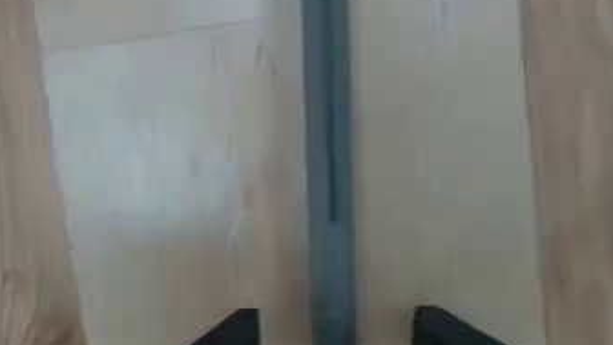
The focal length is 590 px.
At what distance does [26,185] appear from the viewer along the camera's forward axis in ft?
0.368

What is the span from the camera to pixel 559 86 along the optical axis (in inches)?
4.19

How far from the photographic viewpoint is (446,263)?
108mm

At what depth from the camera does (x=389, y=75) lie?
0.108 metres

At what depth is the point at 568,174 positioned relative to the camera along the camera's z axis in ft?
0.349

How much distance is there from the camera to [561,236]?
10.7 cm

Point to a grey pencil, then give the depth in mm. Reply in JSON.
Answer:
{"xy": [323, 119], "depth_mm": 108}

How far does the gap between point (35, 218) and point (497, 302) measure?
0.089m

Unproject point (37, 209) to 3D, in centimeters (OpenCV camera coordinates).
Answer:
(-5.2, 0.7, 11.2)

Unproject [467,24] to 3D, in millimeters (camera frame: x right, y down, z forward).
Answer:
(28, -26, 107)

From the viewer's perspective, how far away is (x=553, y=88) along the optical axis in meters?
0.107

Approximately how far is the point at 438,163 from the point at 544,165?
0.061 ft

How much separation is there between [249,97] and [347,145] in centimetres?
2.0

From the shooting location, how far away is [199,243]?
0.362 ft

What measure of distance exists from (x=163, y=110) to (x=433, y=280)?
0.059 meters
